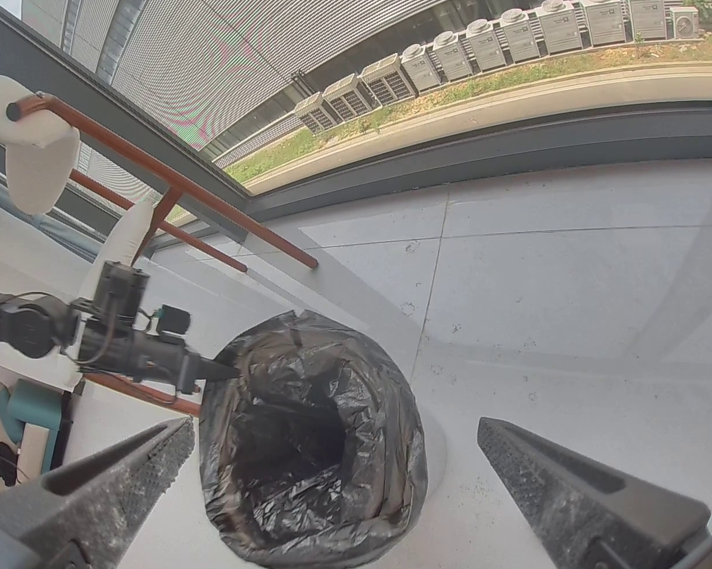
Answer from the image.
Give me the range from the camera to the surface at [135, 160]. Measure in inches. 16.4
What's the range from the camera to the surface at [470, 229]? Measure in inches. 21.7
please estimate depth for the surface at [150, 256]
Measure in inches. 75.9
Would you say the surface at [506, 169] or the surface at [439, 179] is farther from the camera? surface at [439, 179]
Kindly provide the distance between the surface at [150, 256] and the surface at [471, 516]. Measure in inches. 93.4
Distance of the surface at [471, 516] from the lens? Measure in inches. 13.6
